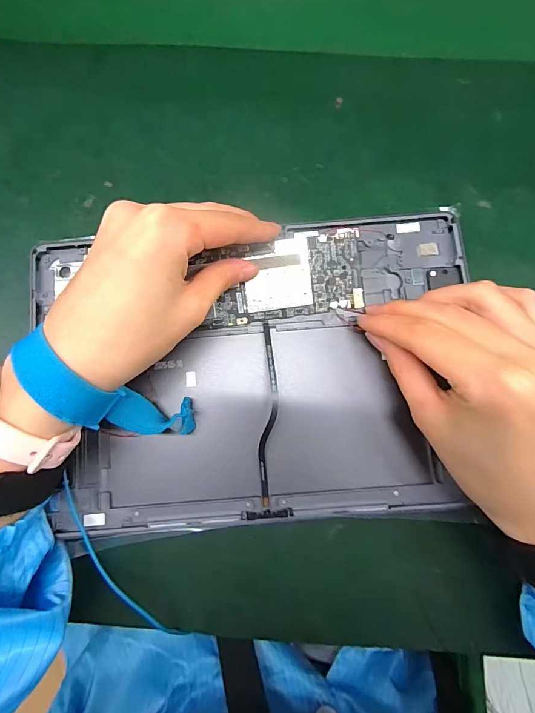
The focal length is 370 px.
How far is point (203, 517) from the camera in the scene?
206 mm

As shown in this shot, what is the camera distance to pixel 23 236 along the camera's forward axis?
246 mm

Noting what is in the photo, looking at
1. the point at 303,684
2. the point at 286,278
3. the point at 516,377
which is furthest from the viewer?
the point at 303,684

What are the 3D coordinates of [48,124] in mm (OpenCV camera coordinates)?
(-160, -169, 249)

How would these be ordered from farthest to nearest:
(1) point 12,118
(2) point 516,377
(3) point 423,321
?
(1) point 12,118
(3) point 423,321
(2) point 516,377

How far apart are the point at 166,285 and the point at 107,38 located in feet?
0.830

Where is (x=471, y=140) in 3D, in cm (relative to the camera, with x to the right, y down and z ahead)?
(14.1, -15.3, 26.6)

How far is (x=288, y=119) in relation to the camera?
0.847ft

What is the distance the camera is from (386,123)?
265 millimetres

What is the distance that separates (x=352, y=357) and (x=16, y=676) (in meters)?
0.221

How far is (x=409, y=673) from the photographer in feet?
1.186

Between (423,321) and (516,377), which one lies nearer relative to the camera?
(516,377)

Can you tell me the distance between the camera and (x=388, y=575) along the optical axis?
23.9 centimetres

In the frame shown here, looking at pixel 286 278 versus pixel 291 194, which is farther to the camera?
pixel 291 194

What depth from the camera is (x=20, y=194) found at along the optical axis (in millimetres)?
247

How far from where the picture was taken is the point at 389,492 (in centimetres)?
21.4

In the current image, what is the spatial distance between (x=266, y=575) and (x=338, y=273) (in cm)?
18.6

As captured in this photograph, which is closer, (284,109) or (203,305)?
(203,305)

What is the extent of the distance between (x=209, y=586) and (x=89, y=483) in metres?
0.095

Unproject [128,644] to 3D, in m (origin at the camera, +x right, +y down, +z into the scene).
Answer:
(-0.129, 0.260, 0.347)

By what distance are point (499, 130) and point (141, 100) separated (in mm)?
254

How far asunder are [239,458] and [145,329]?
10.2 centimetres

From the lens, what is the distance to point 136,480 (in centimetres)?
21.2
